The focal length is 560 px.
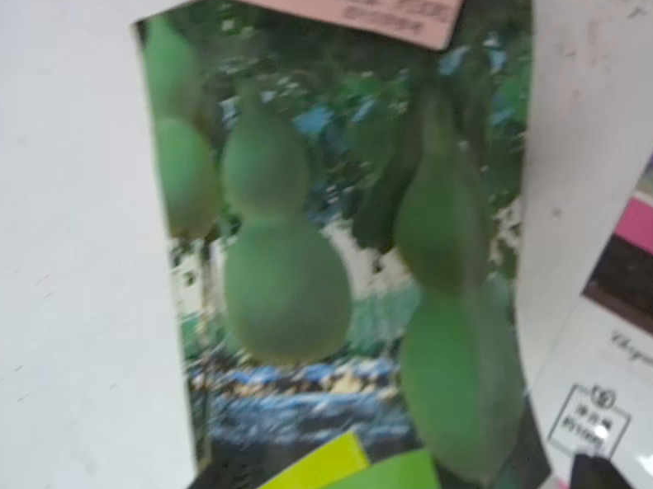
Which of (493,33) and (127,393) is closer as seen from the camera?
(493,33)

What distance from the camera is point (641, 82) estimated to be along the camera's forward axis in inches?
4.65

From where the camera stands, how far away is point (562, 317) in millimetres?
133

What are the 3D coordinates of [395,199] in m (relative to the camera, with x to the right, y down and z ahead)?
(0.018, -0.011, 0.135)

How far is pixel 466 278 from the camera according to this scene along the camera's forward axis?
12.7 cm

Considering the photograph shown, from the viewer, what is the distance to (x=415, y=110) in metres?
0.13

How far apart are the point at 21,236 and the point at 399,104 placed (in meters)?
0.13

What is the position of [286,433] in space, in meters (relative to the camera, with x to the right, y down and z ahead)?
(-0.009, 0.046, 0.159)

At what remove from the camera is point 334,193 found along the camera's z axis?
142 mm

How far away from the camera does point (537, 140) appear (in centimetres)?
12.9

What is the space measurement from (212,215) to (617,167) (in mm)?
107

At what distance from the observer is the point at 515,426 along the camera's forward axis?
13.5 centimetres

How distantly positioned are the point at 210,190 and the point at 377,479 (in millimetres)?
84

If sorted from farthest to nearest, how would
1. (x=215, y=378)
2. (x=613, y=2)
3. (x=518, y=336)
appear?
(x=215, y=378), (x=518, y=336), (x=613, y=2)

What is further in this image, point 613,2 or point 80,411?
point 80,411

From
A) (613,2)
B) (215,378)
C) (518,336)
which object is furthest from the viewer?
(215,378)

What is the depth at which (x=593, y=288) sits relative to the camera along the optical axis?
0.425ft

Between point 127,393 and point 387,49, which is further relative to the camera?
point 127,393

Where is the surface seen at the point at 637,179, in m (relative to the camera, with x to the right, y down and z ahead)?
(0.074, -0.014, 0.122)

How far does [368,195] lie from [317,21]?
4.4 cm

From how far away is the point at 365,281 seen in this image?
142 mm

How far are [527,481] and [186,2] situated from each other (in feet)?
0.48

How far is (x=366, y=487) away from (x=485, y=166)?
0.270ft
